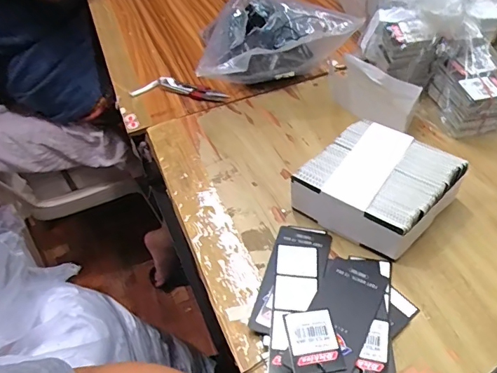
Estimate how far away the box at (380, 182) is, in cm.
40.4
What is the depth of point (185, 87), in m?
0.577
